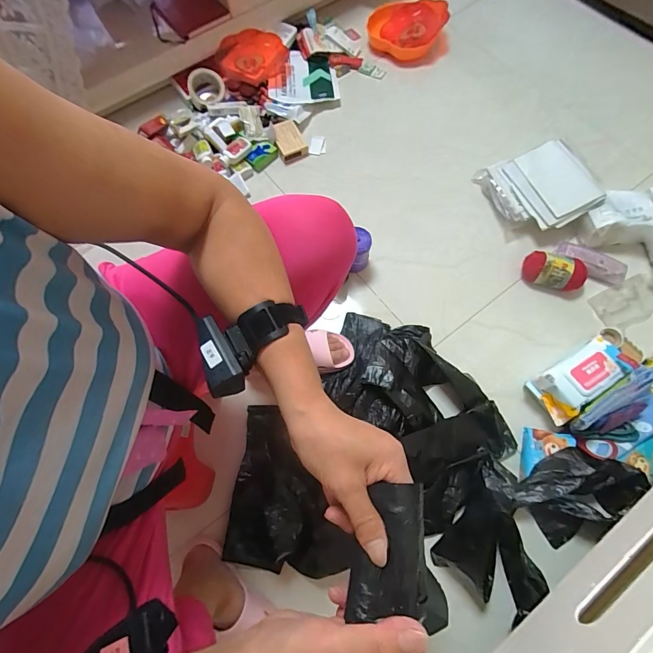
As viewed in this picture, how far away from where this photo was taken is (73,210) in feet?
0.77

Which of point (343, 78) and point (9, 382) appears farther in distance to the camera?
point (343, 78)

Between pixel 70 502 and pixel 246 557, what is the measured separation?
492 mm

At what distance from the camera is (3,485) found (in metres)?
0.23

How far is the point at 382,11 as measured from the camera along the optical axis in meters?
1.20

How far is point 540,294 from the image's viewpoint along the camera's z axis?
85.5cm

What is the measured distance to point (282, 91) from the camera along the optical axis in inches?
42.55

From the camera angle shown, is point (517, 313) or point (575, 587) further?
point (517, 313)

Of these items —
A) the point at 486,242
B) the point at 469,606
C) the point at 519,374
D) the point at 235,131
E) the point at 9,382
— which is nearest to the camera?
the point at 9,382

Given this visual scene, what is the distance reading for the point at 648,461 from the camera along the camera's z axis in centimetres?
67.9

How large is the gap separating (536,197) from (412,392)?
572 millimetres

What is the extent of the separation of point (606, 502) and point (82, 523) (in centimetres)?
82.4

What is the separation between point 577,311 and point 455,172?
0.48 m

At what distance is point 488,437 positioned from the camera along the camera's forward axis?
2.342 feet

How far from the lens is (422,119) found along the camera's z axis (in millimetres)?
1089

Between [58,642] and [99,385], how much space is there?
0.26m

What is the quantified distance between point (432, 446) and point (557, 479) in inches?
8.61

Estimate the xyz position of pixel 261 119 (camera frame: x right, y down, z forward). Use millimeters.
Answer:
(-189, -602, 1066)

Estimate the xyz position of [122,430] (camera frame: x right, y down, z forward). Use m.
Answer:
(-0.174, 0.089, 0.312)

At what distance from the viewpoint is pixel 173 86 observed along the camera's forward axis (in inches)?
44.67

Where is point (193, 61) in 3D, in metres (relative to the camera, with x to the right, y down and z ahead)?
(-0.396, -0.788, 1.086)

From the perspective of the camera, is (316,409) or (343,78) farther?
(343,78)

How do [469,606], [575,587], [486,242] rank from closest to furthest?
[575,587] → [469,606] → [486,242]
